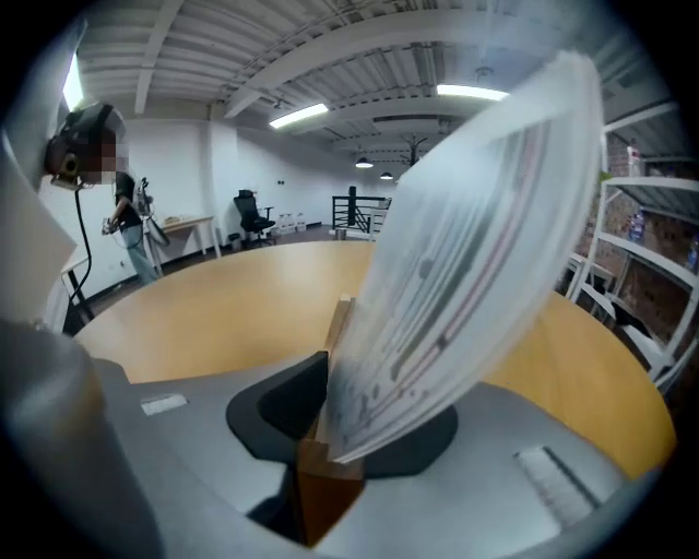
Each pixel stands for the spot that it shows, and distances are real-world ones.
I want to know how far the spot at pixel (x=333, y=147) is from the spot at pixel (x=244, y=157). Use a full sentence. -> Going straight from the spot at pixel (x=333, y=147) to the spot at pixel (x=244, y=157) covers 11.7 ft.
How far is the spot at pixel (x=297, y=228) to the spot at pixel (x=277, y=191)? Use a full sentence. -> In the real scene, the spot at pixel (x=297, y=228) and the spot at pixel (x=277, y=191) are separated by 4.1 ft, point to point.
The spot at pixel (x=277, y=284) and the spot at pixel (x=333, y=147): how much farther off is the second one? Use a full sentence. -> The depth of the spot at pixel (x=333, y=147) exceeds that of the spot at pixel (x=277, y=284) by 16.4 ft.
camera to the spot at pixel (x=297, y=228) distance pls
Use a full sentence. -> The z-distance from the camera to the spot at pixel (x=297, y=228) is 16.1 ft.
